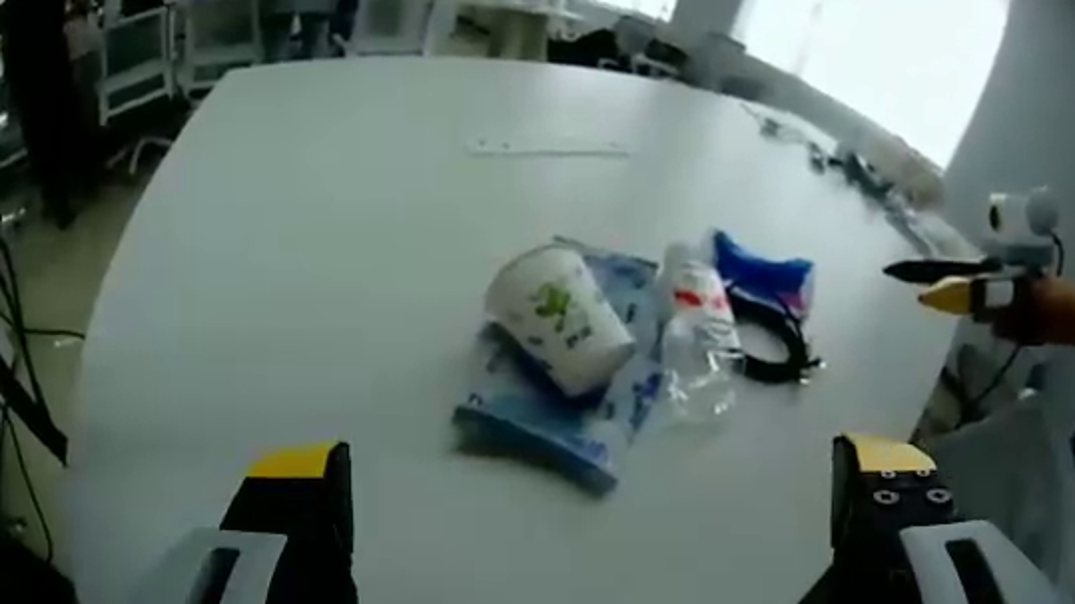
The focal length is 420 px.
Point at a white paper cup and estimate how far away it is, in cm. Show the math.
Position in the image: (545, 298)
Opposite edges: (513, 260), (615, 370)
Size in pixels = √((615 − 513)² + (370 − 260)²) = 150 px
Physical size ≈ 9.1 cm
Distance = focal length × physical size ÷ size in pixels = 420 × 9.1 ÷ 150 = 25.5 cm
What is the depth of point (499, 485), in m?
0.215
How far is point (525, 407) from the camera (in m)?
0.247
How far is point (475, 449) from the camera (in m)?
0.230
